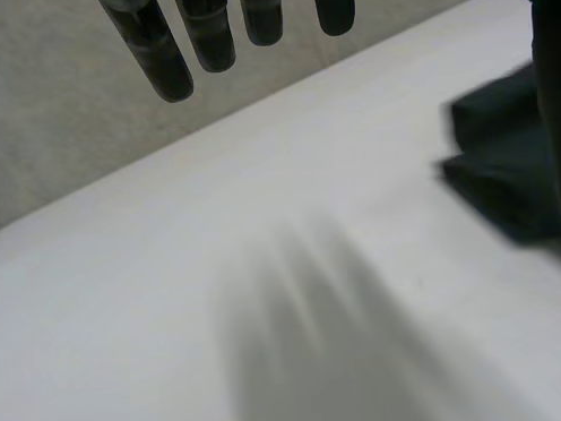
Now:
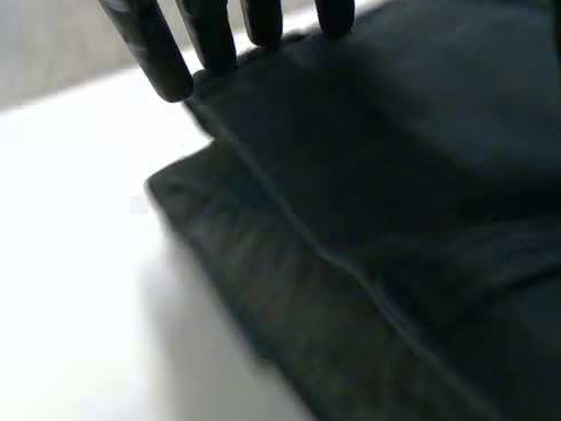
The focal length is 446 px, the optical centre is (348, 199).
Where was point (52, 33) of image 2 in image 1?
[293, 37]
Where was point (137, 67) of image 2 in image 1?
[353, 59]
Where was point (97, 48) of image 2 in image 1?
[322, 46]
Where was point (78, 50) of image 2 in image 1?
[309, 49]
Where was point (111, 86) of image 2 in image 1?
[341, 76]
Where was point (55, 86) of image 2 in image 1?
[293, 80]
